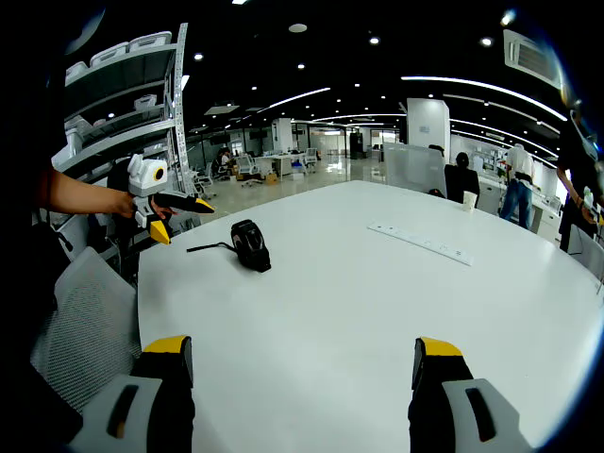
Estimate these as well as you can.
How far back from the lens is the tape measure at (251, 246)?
About 35.9 centimeters from the camera.

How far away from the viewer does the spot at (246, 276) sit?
The depth is 34.5 centimeters.

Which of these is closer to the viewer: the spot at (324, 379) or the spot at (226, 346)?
The spot at (324, 379) is closest.

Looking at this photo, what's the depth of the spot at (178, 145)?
Roughly 81.6 centimeters from the viewpoint.

